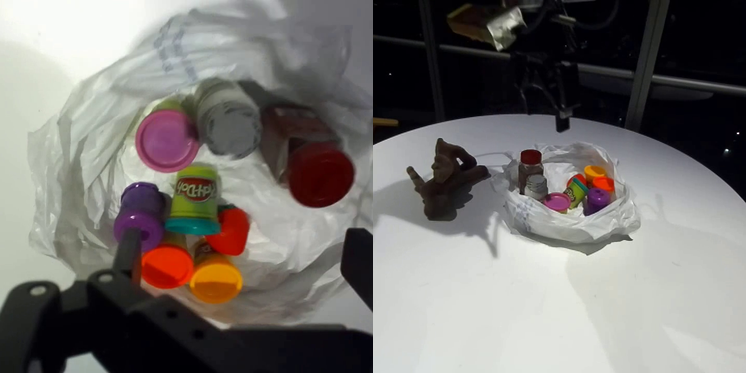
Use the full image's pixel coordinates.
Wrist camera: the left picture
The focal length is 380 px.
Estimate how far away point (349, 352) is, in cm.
8.8
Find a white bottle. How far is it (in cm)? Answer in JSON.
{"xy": [230, 124], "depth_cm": 25.7}
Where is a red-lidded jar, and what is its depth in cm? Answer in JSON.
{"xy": [320, 175], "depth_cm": 25.1}
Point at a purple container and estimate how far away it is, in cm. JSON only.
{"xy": [141, 207], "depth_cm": 33.6}
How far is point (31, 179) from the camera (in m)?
0.376
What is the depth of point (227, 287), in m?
0.372
